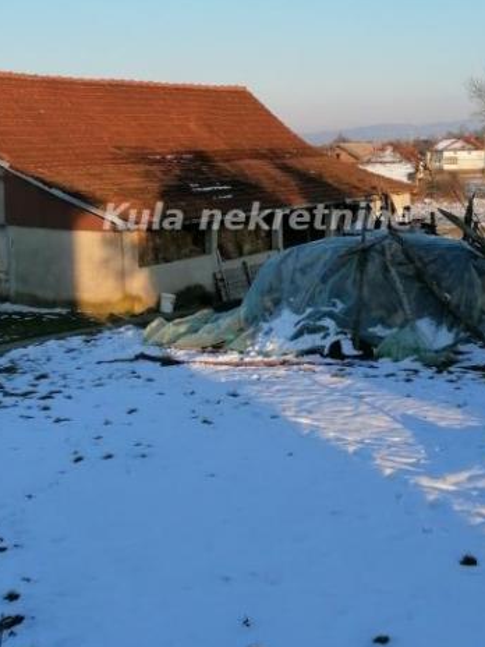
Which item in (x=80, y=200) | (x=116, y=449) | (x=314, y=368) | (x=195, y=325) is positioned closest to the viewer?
(x=116, y=449)

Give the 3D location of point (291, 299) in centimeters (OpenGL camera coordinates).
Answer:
(98, 50, -1611)

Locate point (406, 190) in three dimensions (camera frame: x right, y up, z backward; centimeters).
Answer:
(661, 537, -3221)

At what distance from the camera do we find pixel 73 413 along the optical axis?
11.6m

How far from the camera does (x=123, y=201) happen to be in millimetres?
20686

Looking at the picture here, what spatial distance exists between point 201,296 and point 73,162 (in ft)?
17.4

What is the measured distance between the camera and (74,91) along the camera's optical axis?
26.8 meters

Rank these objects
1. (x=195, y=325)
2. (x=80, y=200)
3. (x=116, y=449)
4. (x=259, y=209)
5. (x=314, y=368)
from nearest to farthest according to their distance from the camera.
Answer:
(x=116, y=449) < (x=314, y=368) < (x=195, y=325) < (x=80, y=200) < (x=259, y=209)

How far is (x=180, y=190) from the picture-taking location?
2282 cm

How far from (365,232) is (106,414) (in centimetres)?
682

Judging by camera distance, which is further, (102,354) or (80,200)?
(80,200)

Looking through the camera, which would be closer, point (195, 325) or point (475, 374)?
point (475, 374)

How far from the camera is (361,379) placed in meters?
13.0

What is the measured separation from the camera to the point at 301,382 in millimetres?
12856

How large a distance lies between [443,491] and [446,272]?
7.73 m

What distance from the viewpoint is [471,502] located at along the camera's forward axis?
7.88 m

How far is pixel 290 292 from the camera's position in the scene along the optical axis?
16223 millimetres

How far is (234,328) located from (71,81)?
48.5ft

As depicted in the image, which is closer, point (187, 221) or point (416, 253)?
point (416, 253)

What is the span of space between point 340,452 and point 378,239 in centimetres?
713

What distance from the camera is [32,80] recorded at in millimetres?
25898

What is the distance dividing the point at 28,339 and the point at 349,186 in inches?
602

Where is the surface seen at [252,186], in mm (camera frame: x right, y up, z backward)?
(329, 4360, -25398)
